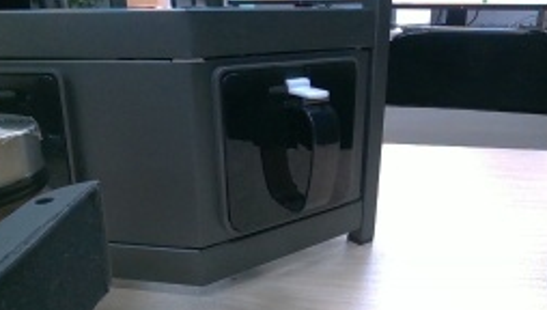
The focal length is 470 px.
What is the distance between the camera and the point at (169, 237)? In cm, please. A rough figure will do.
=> around 19 cm
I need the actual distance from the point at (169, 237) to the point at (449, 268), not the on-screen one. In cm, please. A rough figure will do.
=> around 15 cm
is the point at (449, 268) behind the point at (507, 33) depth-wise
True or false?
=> false
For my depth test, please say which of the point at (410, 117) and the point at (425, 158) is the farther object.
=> the point at (410, 117)
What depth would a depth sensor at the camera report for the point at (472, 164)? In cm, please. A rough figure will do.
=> around 44 cm
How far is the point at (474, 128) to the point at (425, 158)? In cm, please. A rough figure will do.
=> around 62 cm
